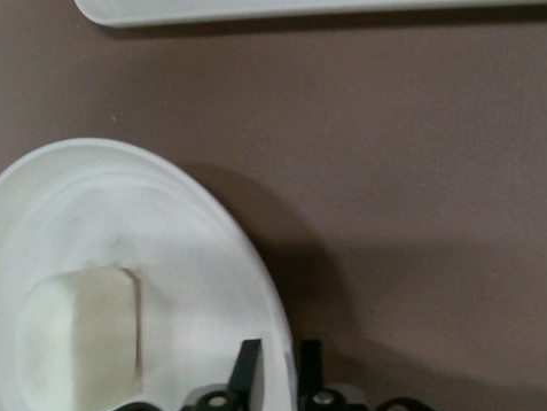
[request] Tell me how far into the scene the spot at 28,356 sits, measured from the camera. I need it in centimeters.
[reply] Roughly 19cm
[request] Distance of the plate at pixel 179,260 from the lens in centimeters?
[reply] Roughly 19cm
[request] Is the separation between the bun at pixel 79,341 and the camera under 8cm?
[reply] No
